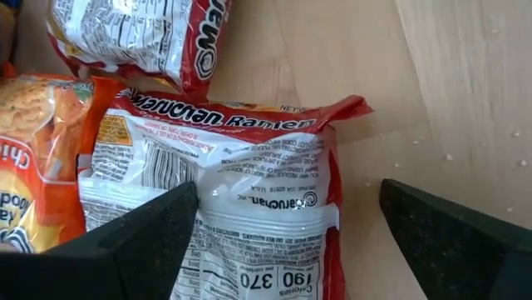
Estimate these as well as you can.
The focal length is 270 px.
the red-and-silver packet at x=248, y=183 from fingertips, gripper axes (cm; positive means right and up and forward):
-1.7, +1.0, -0.9
